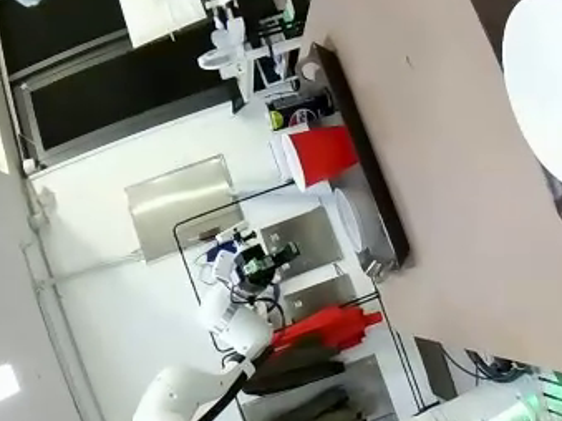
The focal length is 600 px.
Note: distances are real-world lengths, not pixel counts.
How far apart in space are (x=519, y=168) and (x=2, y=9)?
5.152 metres

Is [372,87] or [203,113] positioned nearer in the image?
[372,87]

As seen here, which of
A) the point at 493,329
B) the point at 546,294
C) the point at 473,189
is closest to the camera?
the point at 546,294

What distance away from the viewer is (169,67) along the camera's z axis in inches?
182.37

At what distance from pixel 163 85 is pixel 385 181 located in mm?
4003

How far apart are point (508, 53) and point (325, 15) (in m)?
0.598

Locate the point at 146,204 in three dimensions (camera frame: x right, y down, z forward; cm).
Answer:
(-104.0, -6.0, 458.1)

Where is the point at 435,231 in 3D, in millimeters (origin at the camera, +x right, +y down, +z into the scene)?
(197, 25, 751)

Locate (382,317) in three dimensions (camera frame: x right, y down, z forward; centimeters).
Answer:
(78.5, 82.9, 457.6)

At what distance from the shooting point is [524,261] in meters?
0.531

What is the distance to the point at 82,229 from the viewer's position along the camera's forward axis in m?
4.591

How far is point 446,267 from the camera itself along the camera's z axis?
2.476 ft

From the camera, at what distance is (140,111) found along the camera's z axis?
462.6 centimetres

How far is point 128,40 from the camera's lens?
459.9cm

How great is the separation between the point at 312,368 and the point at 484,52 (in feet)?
13.910

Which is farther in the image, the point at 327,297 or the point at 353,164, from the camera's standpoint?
the point at 327,297

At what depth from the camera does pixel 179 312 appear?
4.536 meters

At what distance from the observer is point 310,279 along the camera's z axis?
4514mm

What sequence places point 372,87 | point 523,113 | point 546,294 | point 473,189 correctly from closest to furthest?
point 523,113, point 546,294, point 473,189, point 372,87

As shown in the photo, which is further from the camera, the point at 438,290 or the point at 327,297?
the point at 327,297

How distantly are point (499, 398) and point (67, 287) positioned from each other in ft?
13.703

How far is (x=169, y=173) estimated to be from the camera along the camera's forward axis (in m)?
4.592

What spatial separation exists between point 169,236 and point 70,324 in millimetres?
1079
